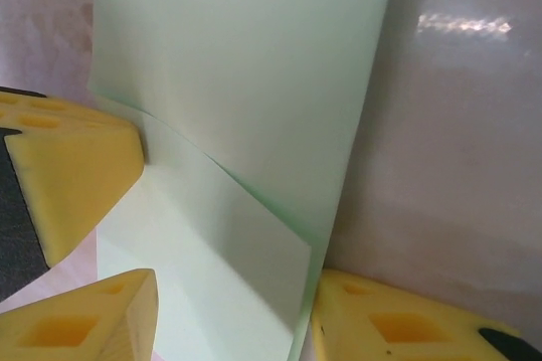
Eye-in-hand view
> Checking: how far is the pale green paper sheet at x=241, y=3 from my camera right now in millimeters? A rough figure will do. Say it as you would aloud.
Eighty-six millimetres
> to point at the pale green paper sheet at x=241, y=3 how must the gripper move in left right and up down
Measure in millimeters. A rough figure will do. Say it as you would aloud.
Two millimetres to the right, sixty-two millimetres up
